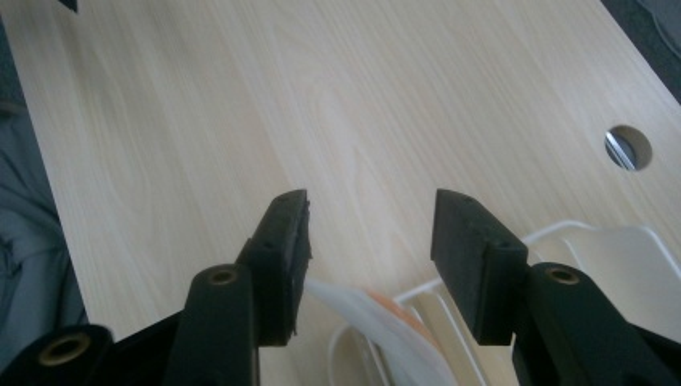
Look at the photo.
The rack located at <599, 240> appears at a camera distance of 30 cm.
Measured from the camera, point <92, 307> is 28 cm away.
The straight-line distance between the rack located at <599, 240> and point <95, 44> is 51 cm.
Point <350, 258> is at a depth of 30 cm.
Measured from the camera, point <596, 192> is 34 cm away.
